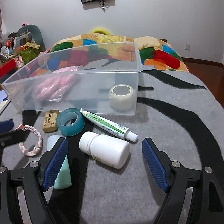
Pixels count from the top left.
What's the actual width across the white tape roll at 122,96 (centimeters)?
~3.5 centimeters
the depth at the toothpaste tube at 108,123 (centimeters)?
~14.7 centimeters
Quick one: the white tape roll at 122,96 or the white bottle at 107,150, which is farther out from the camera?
the white tape roll
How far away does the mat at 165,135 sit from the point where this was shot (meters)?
~0.135 meters
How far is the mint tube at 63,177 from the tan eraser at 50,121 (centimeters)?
~9.4 centimeters
